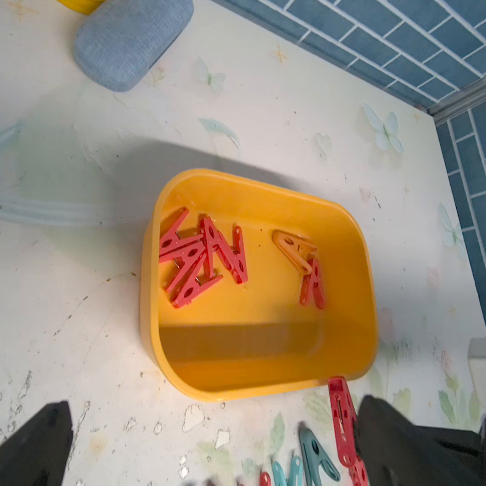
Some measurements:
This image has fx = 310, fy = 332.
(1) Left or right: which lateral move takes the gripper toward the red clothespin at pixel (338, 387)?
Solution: Right
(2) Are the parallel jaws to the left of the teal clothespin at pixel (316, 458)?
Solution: Yes
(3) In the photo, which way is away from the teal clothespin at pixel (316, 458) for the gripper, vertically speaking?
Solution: Up
